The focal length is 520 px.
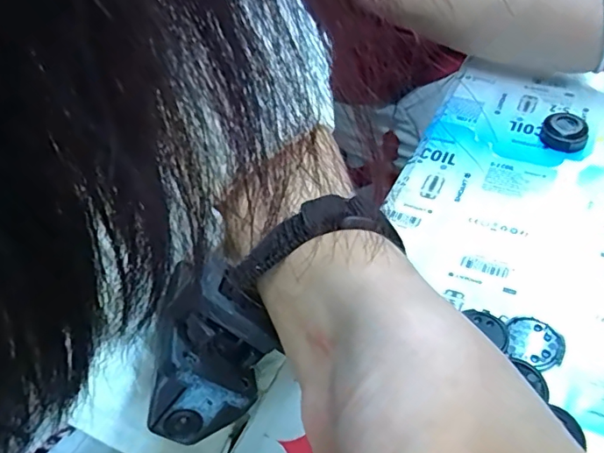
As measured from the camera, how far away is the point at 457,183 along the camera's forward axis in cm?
33.2

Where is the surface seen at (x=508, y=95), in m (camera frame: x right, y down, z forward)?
(0.158, -0.100, 0.384)

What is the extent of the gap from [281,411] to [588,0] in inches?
12.72

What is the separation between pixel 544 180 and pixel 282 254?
214 mm

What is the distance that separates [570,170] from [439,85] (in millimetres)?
317

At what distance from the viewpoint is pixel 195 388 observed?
165 millimetres

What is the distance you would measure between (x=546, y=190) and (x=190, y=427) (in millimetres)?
246

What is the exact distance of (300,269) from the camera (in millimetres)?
162

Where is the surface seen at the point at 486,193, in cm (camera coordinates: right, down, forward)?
(11.7, -2.1, 32.0)

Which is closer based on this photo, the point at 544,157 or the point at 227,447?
the point at 227,447

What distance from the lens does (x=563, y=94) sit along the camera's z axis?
0.377 metres

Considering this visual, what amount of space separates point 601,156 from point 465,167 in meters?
0.092

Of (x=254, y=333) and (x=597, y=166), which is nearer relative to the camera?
(x=254, y=333)

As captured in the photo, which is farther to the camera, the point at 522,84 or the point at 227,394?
the point at 522,84

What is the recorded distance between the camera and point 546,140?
0.339 m

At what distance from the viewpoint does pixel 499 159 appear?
33.5 centimetres

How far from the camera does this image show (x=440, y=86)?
60.8 cm

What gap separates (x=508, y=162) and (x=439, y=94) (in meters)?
0.309

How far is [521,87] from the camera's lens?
389 millimetres

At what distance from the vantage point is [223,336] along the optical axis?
17.8 centimetres

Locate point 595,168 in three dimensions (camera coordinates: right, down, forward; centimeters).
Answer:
(19.1, -3.8, 31.8)

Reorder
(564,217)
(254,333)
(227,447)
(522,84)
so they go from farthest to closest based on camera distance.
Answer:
(522,84) > (564,217) > (227,447) > (254,333)

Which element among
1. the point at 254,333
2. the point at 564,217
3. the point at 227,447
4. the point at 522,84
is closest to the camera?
the point at 254,333
